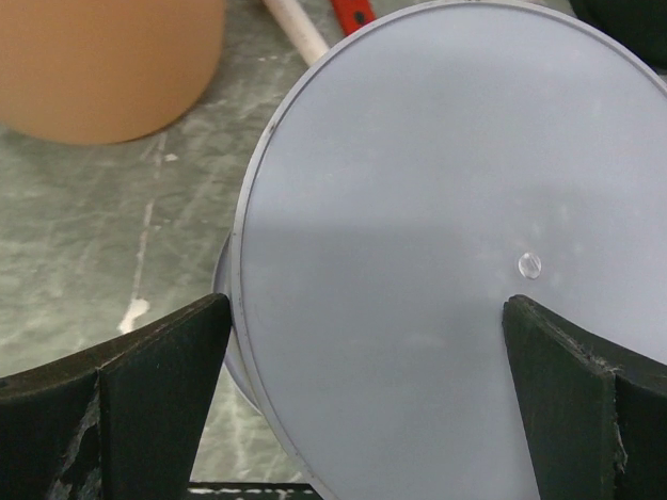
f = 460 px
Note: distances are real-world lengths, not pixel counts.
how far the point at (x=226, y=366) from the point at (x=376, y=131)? roughly 0.281 meters
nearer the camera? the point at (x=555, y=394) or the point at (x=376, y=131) the point at (x=555, y=394)
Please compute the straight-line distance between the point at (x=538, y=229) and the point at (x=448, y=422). roughly 0.075 meters
